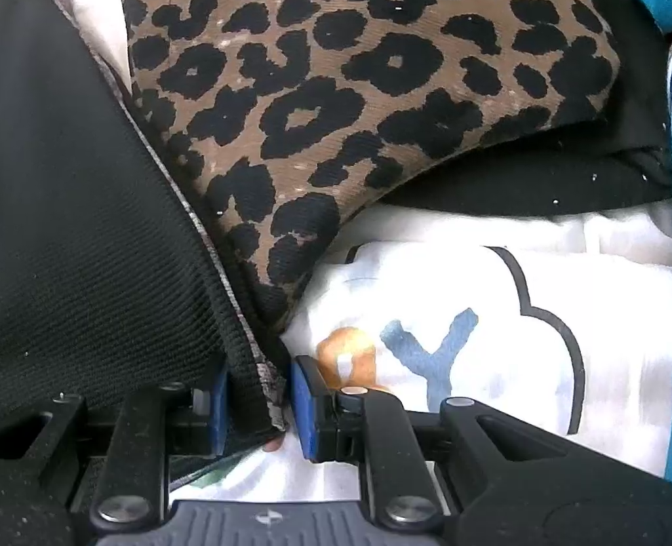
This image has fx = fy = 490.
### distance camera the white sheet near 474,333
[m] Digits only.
0.152

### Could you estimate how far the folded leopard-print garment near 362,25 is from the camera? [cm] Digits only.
14.5

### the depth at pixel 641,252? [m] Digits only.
0.157

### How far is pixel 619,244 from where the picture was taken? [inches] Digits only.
6.2

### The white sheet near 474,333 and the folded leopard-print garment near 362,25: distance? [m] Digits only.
0.106

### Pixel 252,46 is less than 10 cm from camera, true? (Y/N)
N

